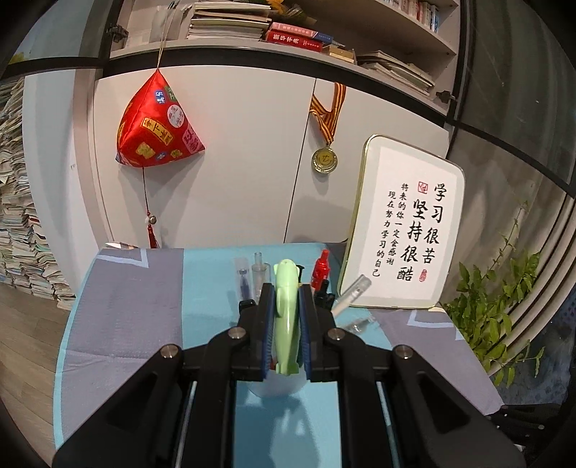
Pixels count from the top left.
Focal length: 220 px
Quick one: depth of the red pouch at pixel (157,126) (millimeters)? 282mm
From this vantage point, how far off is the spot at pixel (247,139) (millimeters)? 456mm
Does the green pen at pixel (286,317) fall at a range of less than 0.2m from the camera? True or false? true
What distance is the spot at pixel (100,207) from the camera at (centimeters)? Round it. 43cm
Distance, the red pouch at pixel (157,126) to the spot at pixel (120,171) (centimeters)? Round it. 23cm
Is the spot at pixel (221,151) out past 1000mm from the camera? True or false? false
